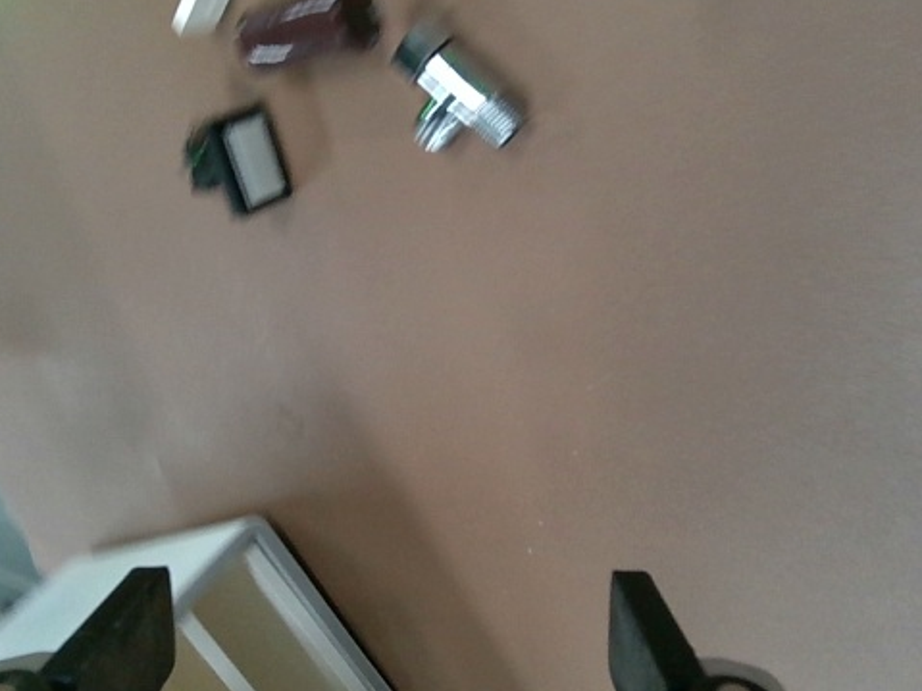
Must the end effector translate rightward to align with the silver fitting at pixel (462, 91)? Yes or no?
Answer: yes
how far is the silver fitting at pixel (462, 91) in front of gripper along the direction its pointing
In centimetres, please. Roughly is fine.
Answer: About 15 centimetres, forward only.
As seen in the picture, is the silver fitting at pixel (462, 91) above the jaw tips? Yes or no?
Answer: Yes.
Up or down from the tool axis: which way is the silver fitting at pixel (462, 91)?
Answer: Go up.
